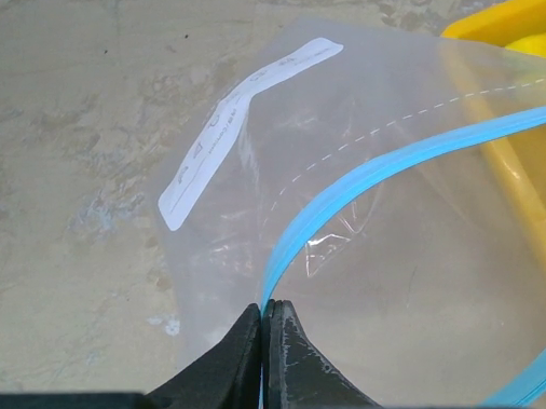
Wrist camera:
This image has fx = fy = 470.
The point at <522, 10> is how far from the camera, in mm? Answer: ~303 mm
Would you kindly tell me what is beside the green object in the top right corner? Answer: The object in the top right corner is actually yellow, and a clear plastic bag is beside it.
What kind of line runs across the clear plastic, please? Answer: A white dashed line
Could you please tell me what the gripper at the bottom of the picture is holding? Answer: It is holding the blue edge of a clear plastic bag.
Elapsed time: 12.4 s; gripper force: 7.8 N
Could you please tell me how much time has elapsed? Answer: The elapsed time is 12.4 s.
